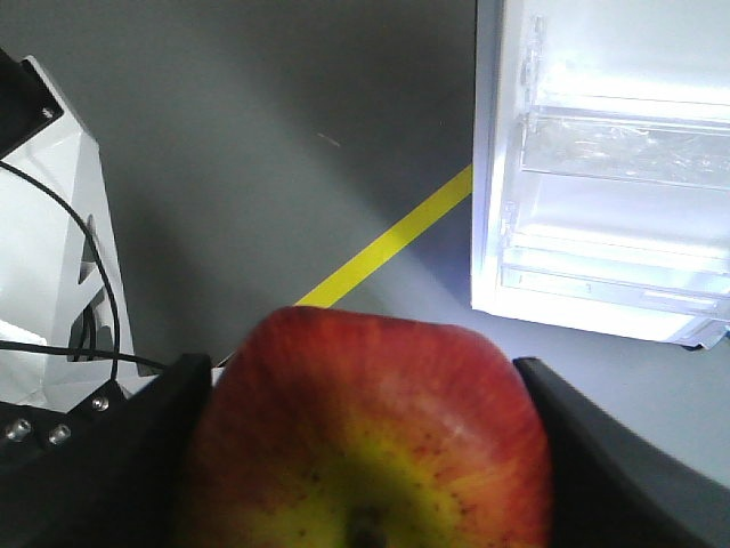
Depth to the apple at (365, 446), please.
About 3.4 inches.
